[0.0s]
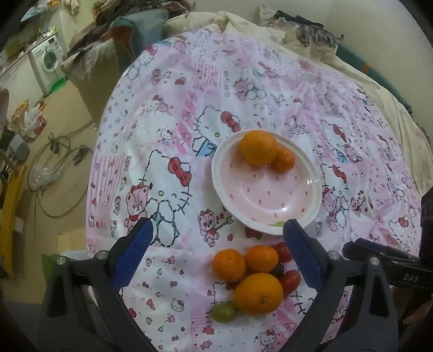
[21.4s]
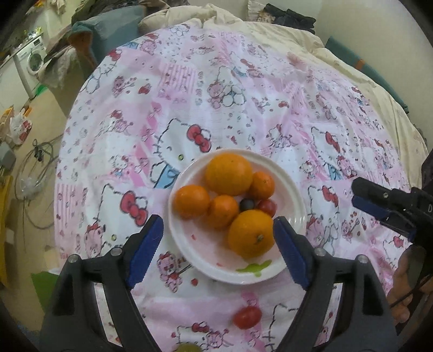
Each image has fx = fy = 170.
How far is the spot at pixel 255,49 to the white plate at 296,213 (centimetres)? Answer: Around 59.9 centimeters.
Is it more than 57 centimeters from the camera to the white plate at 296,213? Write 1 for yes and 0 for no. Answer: 0
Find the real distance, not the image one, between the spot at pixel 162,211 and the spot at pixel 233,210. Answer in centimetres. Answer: Around 9.2 centimeters.
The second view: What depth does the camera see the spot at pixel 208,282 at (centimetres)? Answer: Around 18.0 centimeters.
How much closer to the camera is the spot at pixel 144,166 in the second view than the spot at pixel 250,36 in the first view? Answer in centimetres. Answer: 33.6 centimeters.
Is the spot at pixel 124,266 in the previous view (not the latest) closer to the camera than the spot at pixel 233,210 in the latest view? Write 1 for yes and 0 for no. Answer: 1
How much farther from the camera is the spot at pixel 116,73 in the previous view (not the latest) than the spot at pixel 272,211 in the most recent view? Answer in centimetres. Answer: 25.4 centimeters.
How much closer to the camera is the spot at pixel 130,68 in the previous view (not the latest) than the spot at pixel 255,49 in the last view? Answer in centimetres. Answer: 21.1 centimeters.
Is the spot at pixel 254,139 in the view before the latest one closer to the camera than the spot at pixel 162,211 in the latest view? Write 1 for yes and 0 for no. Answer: 0
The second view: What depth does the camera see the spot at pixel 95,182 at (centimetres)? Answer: Around 19.3 centimeters.
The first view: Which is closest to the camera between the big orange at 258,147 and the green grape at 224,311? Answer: The green grape.
